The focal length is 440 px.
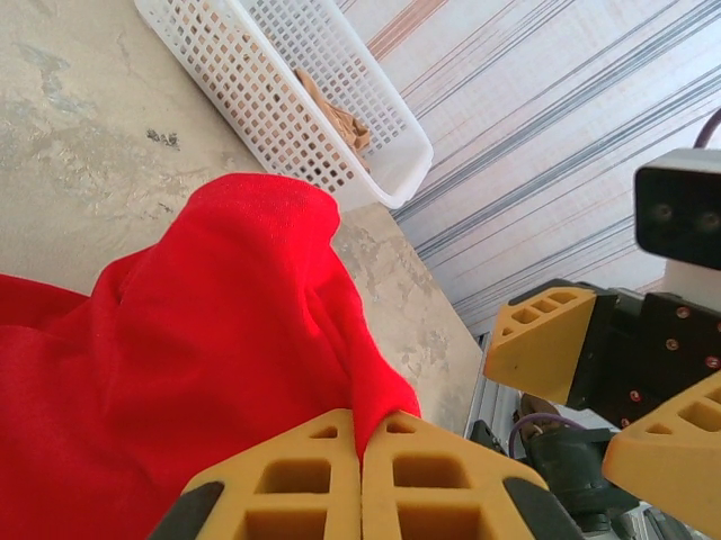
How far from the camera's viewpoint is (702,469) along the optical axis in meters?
0.12

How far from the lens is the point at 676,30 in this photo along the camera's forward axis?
0.52m

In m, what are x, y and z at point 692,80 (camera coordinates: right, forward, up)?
(0.414, 0.534, 0.230)

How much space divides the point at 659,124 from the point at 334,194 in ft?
1.48

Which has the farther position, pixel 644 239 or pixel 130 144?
pixel 130 144

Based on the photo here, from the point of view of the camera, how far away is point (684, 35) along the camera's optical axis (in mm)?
523

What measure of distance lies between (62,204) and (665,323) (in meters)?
0.34

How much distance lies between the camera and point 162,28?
16.25 inches

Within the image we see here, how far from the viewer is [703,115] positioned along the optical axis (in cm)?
54.2

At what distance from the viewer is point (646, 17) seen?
53.0cm

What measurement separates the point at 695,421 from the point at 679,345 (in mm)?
61

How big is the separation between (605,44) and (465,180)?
24.4cm

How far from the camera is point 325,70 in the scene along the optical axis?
59.4 centimetres

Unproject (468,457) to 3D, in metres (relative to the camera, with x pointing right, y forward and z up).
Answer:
(0.018, 0.069, -0.030)

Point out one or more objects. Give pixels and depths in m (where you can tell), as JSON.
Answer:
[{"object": "t-shirt", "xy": [203, 338]}, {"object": "basket", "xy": [282, 101], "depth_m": 0.392}]

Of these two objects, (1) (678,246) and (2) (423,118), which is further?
(2) (423,118)

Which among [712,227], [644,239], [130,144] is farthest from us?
[130,144]

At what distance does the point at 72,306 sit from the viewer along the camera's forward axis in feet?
0.79
